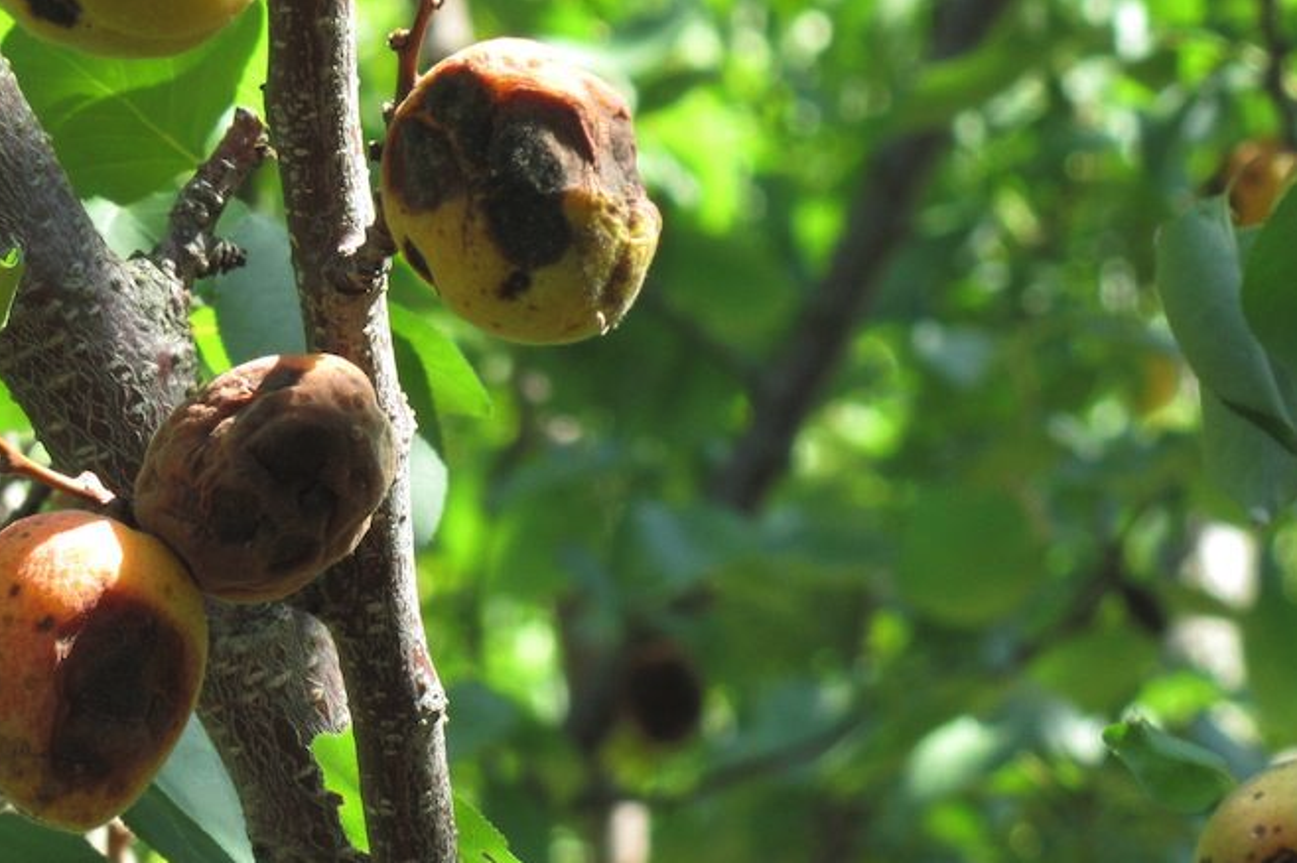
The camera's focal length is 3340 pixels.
(1) Checking: how far is the brown rotten fruit at (x=71, y=661) from my camera right now? Round it.
Solution: about 0.44 metres
